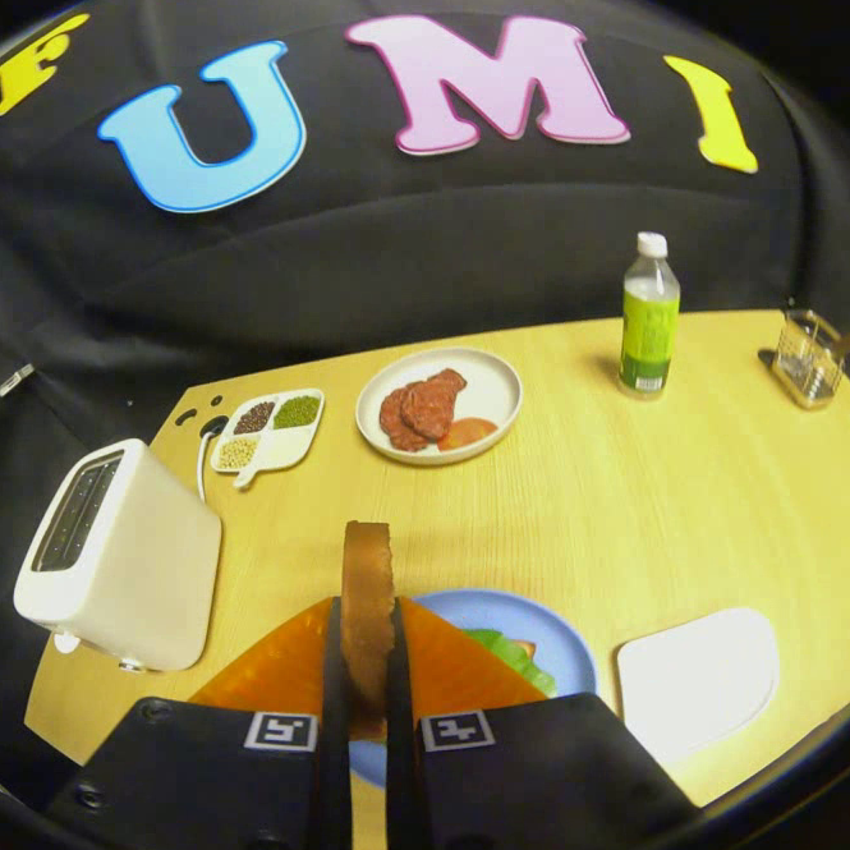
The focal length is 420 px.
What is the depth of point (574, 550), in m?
0.307
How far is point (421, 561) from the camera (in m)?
0.343
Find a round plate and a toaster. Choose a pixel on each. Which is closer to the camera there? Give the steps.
Round plate: at (488, 400), depth ≈ 47.9 cm
Toaster: at (113, 588), depth ≈ 23.7 cm
Compare the depths: 23.7 < 47.9
Closer to the camera: toaster
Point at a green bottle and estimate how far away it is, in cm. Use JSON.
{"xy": [647, 285], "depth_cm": 32.0}
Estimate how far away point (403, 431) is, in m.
0.461
